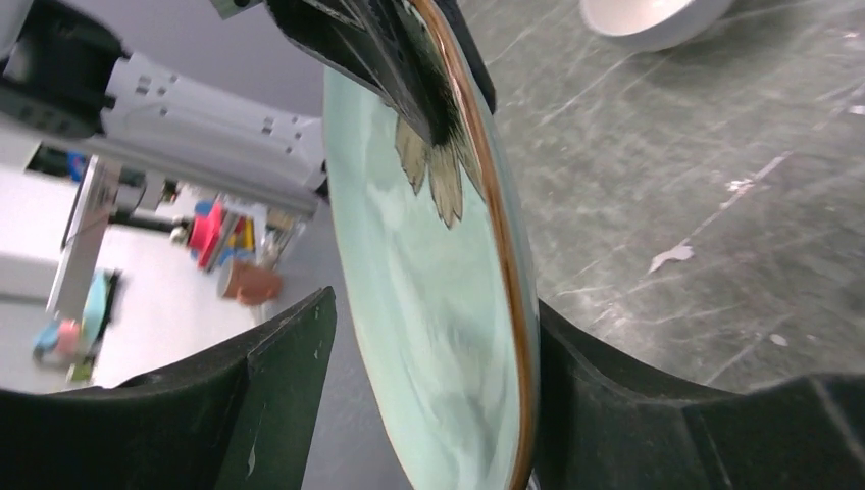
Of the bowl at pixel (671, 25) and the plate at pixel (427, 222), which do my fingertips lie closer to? the plate
